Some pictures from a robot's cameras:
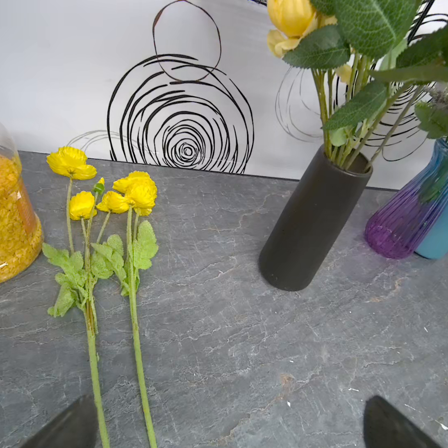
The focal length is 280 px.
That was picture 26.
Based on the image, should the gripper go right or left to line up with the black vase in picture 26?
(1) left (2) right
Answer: 2
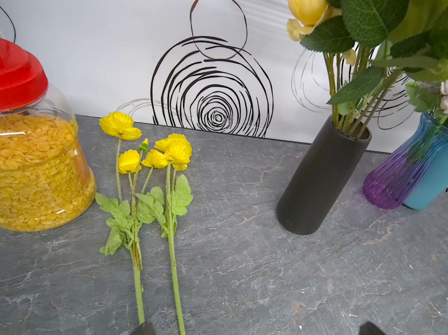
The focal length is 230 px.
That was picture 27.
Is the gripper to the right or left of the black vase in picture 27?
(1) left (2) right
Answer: 1
